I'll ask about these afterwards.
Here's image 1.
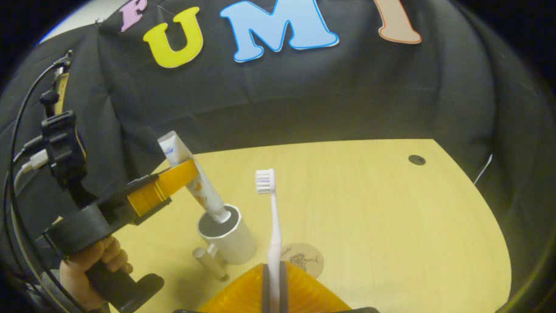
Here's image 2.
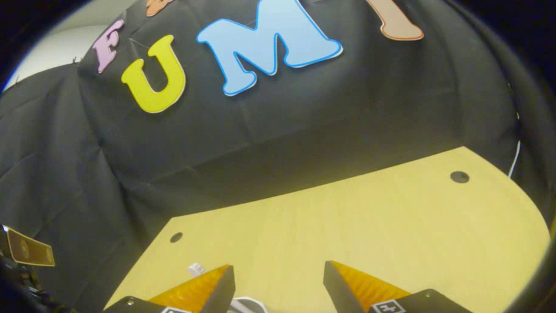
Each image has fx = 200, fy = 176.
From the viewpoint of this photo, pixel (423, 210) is 30 cm away.
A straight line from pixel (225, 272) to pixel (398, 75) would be 55 cm long.
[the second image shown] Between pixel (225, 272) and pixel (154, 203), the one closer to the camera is pixel (225, 272).
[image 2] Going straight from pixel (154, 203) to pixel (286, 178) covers 63 cm.
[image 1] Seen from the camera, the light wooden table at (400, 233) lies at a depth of 28 cm.
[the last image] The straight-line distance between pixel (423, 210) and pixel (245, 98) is 52 cm.
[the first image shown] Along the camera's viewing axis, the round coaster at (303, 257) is 28 cm out.
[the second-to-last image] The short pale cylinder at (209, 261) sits 22 cm from the camera.
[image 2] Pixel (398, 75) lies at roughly 38 cm from the camera.
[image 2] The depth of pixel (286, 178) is 58 cm.
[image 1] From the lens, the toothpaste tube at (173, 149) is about 20 cm away.
